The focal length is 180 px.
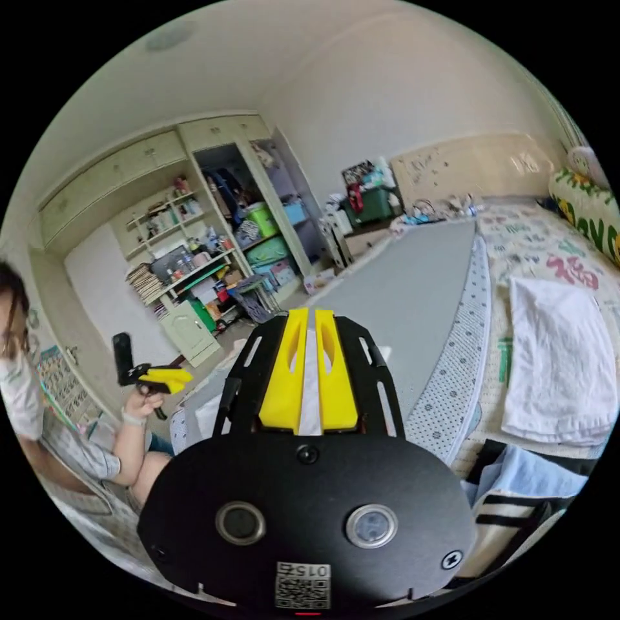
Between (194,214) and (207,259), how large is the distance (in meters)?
1.208

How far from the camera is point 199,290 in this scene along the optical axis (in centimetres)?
299.1

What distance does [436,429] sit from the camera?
289 millimetres

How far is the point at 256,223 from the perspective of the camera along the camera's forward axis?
3.124m

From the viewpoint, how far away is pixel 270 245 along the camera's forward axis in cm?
335.3

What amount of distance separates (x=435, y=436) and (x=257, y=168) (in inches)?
159.98

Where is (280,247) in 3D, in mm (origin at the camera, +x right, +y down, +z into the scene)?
(-618, -1432, 3460)

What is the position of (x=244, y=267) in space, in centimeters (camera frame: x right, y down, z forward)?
(-121.2, -92.9, 308.7)

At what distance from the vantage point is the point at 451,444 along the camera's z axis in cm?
24.6

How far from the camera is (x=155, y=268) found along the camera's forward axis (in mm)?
2444

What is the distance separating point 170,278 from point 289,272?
2364 millimetres

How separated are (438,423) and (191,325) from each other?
3.267 meters

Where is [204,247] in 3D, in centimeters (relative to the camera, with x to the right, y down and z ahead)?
(-201.4, -134.1, 292.9)

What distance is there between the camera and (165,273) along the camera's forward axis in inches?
99.60

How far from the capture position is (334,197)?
2566mm

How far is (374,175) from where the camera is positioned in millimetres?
2093
